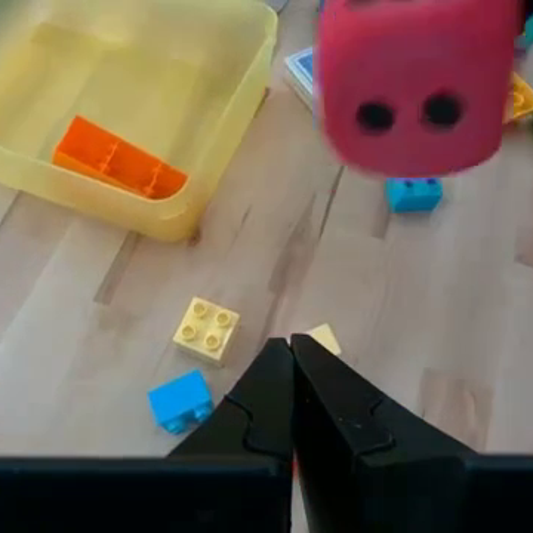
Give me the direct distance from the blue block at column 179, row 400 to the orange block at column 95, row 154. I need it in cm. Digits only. 16.6
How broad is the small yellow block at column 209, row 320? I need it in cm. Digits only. 3.1
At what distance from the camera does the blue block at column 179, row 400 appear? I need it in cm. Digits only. 26.4
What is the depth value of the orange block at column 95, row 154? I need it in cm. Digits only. 31.2
